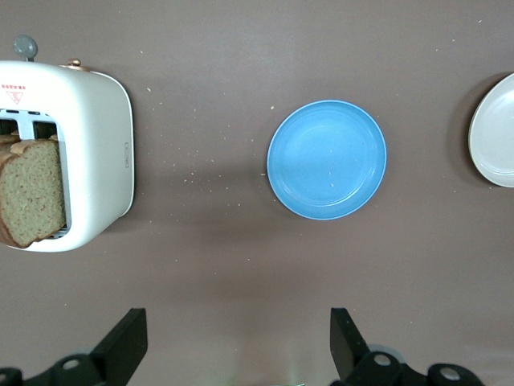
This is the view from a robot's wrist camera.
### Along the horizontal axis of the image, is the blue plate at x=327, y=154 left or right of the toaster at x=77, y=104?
Right

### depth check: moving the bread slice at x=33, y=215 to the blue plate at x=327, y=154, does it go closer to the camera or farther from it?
Farther

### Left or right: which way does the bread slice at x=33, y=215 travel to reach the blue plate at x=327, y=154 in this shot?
Right

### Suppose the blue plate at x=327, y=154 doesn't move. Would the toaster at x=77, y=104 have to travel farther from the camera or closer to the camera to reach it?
Farther

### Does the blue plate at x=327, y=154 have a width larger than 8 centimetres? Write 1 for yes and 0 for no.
1

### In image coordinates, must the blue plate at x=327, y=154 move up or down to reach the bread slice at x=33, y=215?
Down

